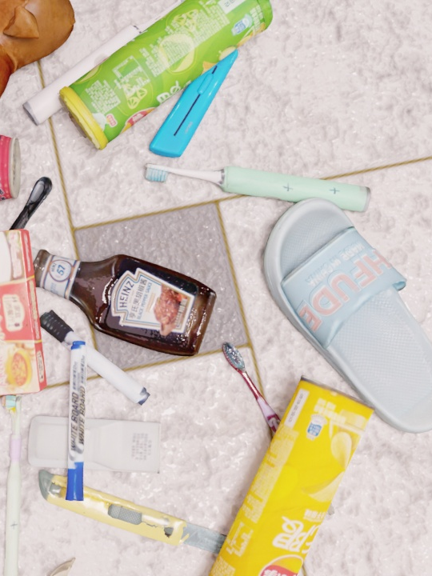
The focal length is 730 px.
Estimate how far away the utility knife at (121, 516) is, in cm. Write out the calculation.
Opposite edges: (39, 483), (220, 548)
True size across the view ≈ 18.1 cm
Apparent size = √((220 − 39)² + (548 − 483)²) = 192 px
Distance = focal length × true size ÷ apparent size = 730 × 18.1 ÷ 192 = 68.8 cm
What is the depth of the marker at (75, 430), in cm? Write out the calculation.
Opposite edges: (78, 340), (74, 501)
True size across the view ≈ 14.8 cm
Apparent size = √((78 − 74)² + (501 − 340)²) = 161 px
Distance = focal length × true size ÷ apparent size = 730 × 14.8 ÷ 161 = 67.1 cm
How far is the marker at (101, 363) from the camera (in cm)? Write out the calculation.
Opposite edges: (41, 315), (145, 401)
True size across the view ≈ 13.1 cm
Apparent size = √((145 − 41)² + (401 − 315)²) = 135 px
Distance = focal length × true size ÷ apparent size = 730 × 13.1 ÷ 135 = 70.8 cm
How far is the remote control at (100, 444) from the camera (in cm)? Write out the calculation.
Opposite edges: (27, 440), (160, 448)
True size across the view ≈ 12.5 cm
Apparent size = √((160 − 27)² + (448 − 440)²) = 133 px
Distance = focal length × true size ÷ apparent size = 730 × 12.5 ÷ 133 = 68.6 cm
